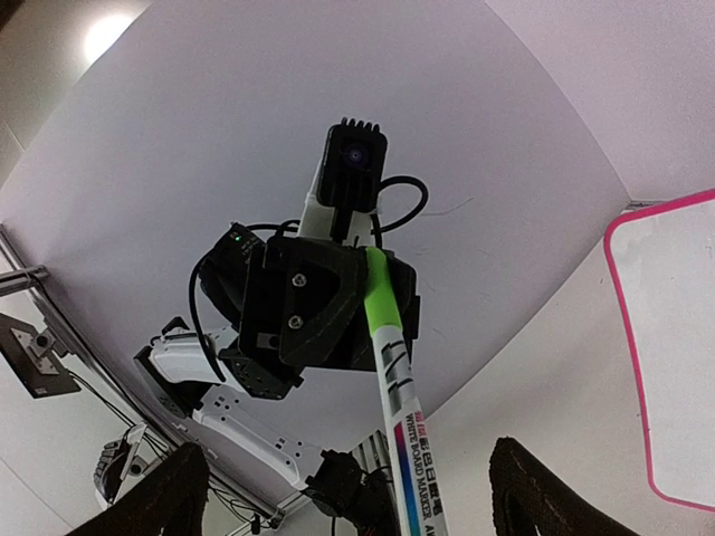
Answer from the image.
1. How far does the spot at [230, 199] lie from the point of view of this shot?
25.1 in
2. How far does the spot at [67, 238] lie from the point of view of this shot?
24.2 in
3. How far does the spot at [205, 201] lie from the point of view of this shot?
24.9 in
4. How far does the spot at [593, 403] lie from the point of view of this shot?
16.6 in
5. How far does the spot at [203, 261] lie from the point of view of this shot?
12.1 in
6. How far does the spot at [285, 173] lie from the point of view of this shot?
25.1 in
